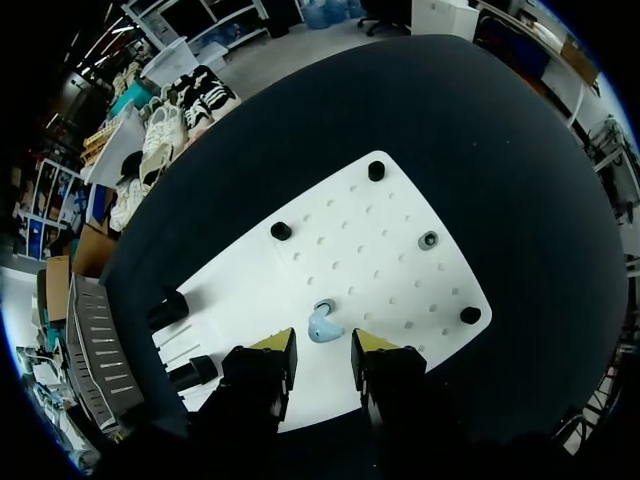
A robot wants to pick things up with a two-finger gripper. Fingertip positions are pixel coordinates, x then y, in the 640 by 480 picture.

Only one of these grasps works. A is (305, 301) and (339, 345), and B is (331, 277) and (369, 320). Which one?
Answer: A

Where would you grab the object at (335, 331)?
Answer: [[304, 334], [350, 301]]

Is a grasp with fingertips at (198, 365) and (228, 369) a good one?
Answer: Yes

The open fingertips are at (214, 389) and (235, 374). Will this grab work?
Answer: No

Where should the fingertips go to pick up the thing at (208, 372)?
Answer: [[213, 387], [215, 341]]

